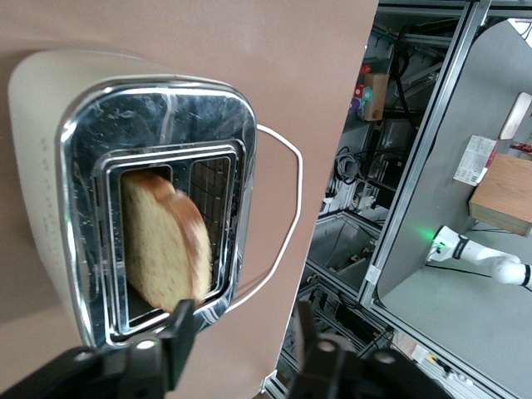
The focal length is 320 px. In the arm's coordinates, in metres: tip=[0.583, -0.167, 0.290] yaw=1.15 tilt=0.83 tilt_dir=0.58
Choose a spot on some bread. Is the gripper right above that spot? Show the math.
Bread: at (167, 245)
Where the gripper would land: (189, 265)
Error right in the image ≈ -0.003 m
Error up in the image ≈ 0.004 m
Image right, in the arm's axes = (cos(yaw), sin(yaw)) = (cos(1.15), sin(1.15)) = (0.408, 0.913)
Image up, in the arm's axes = (-sin(yaw), cos(yaw)) = (-0.913, 0.408)
Move = error right · image right + error up · image up = -0.003 · (0.408, 0.913) + 0.004 · (-0.913, 0.408) = (-0.005, -0.001) m
Goal = tip + move = (0.583, -0.167) + (-0.005, -0.001) = (0.578, -0.168) m
Length of the move = √((-0.005)² + (-0.001)²) = 0.005 m
Lined up (within 0.02 m)? 0.005 < 0.02, so yes
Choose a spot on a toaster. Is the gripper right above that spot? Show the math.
Toaster: at (96, 115)
Where the gripper would land: (189, 265)
Error right in the image ≈ -0.013 m
Error up in the image ≈ 0.084 m
Image right, in the arm's axes = (cos(yaw), sin(yaw)) = (cos(1.15), sin(1.15)) = (0.408, 0.913)
Image up, in the arm's axes = (-sin(yaw), cos(yaw)) = (-0.913, 0.408)
Move = error right · image right + error up · image up = -0.013 · (0.408, 0.913) + 0.084 · (-0.913, 0.408) = (-0.082, 0.022) m
Goal = tip + move = (0.583, -0.167) + (-0.082, 0.022) = (0.501, -0.145) m
Length of the move = √((-0.082)² + 0.022²) = 0.085 m
Lined up (within 0.02 m)? 0.085 ≥ 0.02, so no
